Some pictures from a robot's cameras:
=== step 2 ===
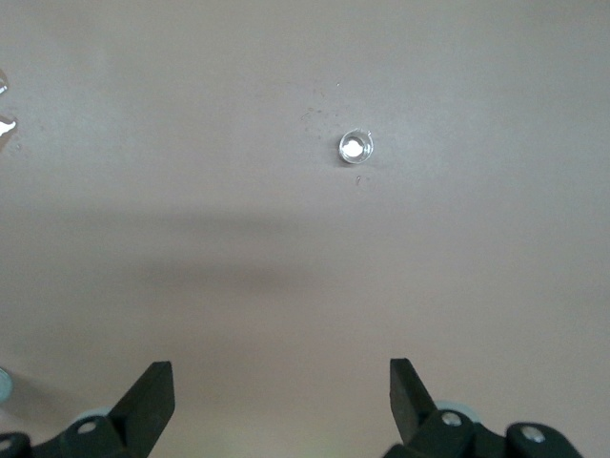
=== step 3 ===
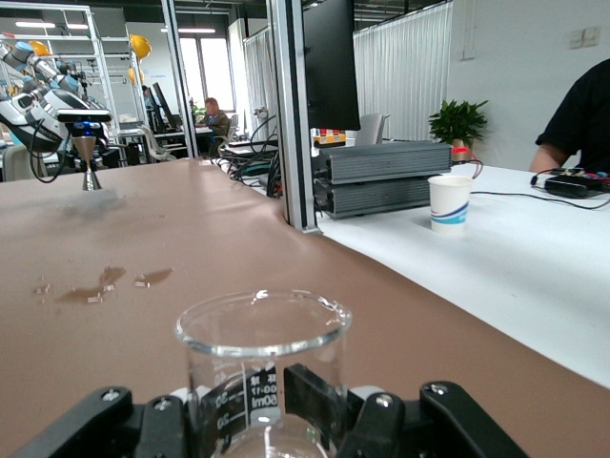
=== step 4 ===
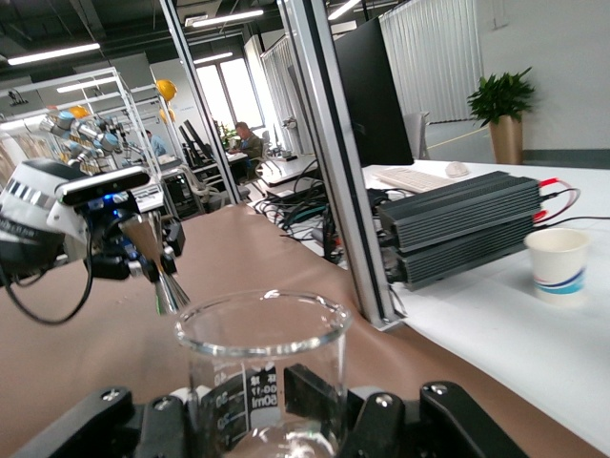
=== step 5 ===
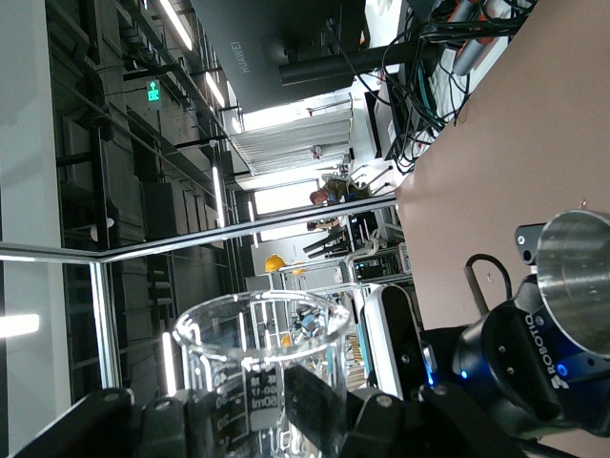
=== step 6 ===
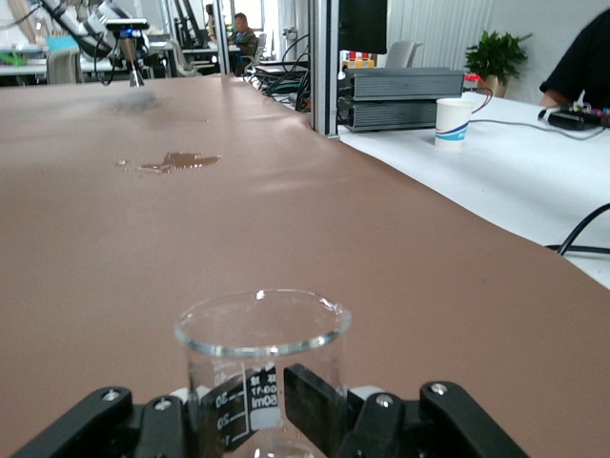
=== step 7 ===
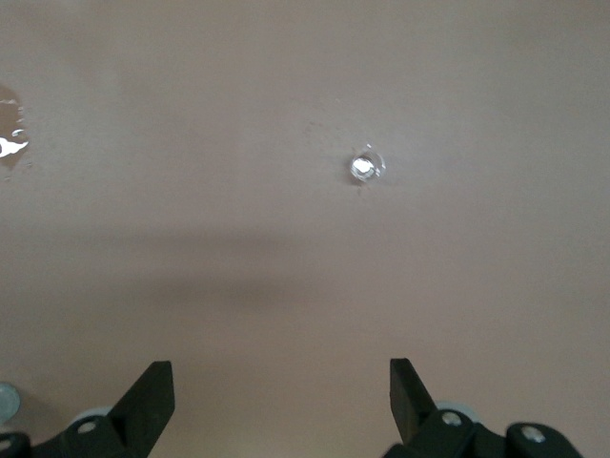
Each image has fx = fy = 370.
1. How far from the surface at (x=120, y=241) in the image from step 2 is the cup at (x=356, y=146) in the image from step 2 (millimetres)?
About 425 mm.
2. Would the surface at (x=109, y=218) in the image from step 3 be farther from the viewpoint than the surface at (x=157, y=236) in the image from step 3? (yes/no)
Yes.
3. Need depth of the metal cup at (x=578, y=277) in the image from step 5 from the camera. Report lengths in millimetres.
About 192 mm.
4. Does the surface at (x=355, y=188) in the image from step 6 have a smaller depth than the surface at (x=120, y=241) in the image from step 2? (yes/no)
Yes.
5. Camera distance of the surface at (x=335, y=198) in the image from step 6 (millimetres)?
About 488 mm.
